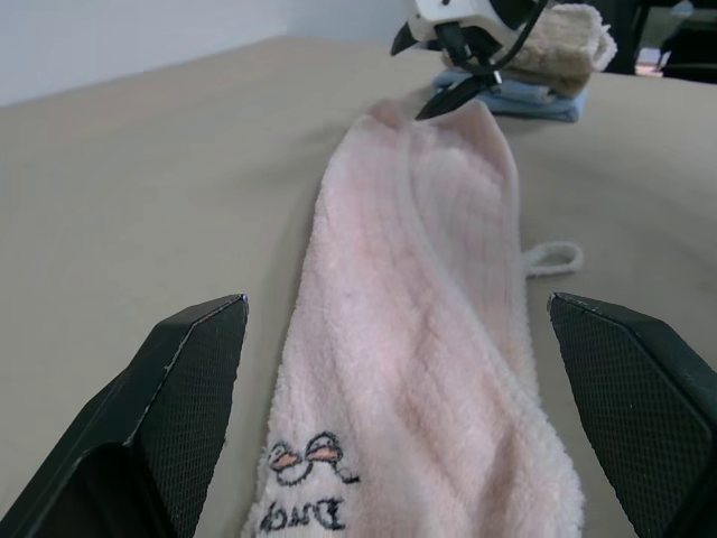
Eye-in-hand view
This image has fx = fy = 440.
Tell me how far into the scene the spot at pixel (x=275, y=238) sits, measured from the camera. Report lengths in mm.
296 mm

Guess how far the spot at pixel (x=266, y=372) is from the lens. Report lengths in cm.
20.3 cm

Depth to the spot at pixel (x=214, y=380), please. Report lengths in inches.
3.2 in

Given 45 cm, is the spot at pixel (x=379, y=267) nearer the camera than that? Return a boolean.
true

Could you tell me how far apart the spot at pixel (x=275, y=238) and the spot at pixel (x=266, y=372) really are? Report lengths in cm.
11.6 cm

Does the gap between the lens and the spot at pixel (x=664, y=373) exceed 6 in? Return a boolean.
false

